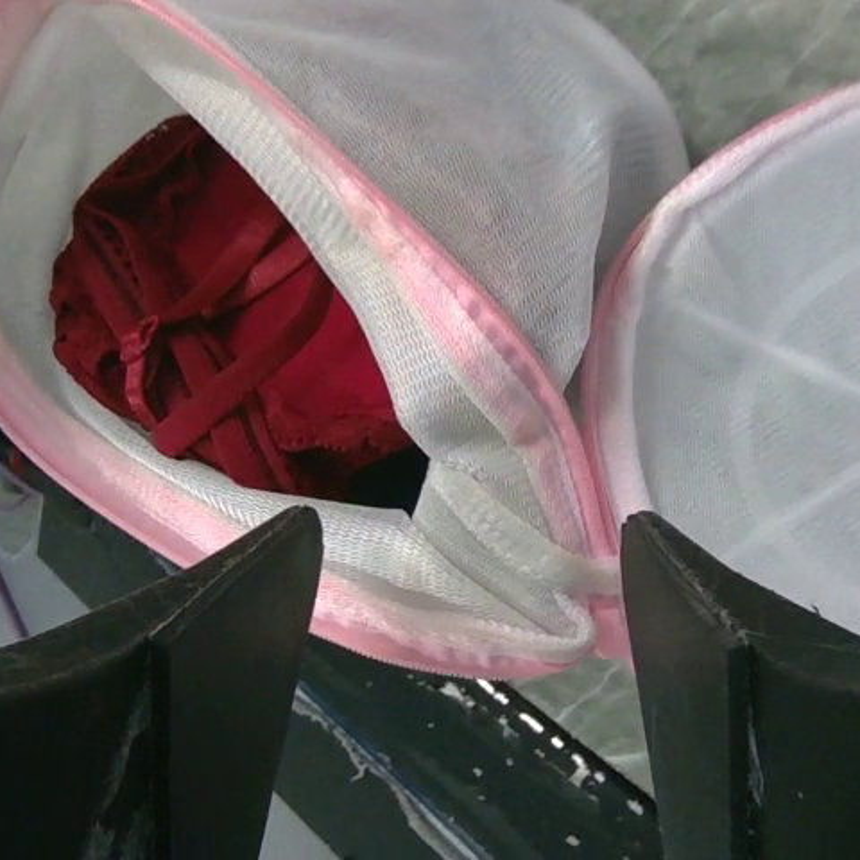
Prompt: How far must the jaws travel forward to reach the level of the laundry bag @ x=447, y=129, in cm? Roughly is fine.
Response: 7 cm

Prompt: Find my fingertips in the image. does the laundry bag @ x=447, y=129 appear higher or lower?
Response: higher

